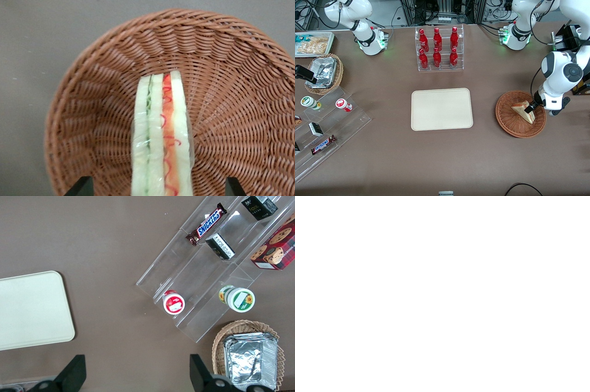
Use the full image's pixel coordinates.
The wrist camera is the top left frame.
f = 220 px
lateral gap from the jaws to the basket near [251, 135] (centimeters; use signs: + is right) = 10.4
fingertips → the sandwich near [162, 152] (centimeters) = 2.2
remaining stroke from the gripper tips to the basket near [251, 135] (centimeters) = 11.4
